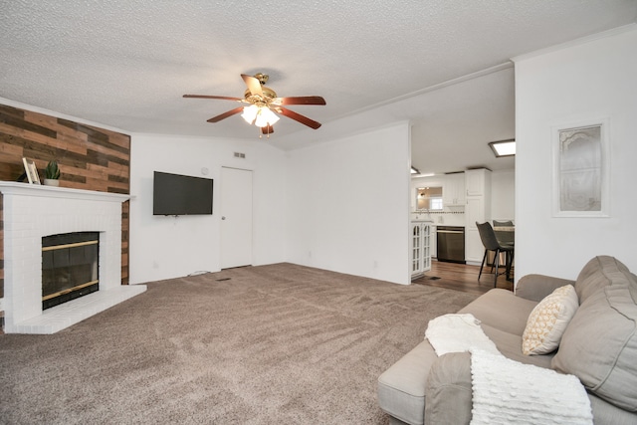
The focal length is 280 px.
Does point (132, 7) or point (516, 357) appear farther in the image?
point (132, 7)

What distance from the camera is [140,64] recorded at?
252cm

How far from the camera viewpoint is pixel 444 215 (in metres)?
7.14

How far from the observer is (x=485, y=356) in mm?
1037

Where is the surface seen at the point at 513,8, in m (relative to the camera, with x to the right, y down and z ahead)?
(1.34, -1.41, 1.96)

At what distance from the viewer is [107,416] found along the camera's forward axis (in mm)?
1554

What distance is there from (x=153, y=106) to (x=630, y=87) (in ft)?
15.2

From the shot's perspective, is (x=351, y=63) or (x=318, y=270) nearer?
(x=351, y=63)

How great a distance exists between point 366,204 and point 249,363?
3434 mm

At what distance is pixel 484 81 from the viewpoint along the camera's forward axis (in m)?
3.10

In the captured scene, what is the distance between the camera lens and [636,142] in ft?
7.16

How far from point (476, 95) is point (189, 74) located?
323 cm

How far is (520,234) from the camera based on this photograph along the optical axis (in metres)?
2.70

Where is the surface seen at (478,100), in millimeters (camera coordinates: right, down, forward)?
(1998, -1407, 3559)

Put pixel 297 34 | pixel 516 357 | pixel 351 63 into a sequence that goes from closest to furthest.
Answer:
pixel 516 357
pixel 297 34
pixel 351 63

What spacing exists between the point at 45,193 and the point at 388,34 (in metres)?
3.70

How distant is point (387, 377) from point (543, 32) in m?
2.81

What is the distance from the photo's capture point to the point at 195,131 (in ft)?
15.8

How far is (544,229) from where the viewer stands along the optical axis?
2574mm

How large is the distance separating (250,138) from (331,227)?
2.40 metres

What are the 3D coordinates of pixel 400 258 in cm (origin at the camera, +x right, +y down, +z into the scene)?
(130, 73, 452)

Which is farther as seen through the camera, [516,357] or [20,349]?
[20,349]

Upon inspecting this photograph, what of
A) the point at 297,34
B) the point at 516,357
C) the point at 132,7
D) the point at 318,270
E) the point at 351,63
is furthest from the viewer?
the point at 318,270
